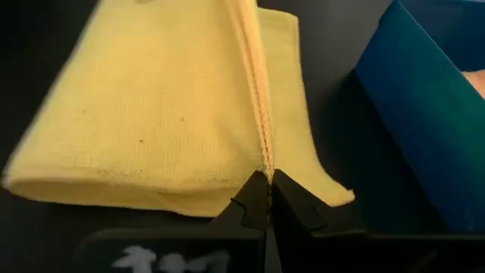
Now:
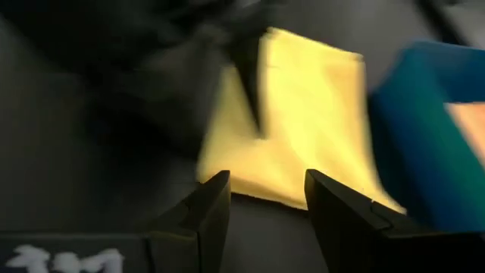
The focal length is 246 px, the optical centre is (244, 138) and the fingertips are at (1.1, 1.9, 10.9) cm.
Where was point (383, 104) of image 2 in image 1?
[366, 81]
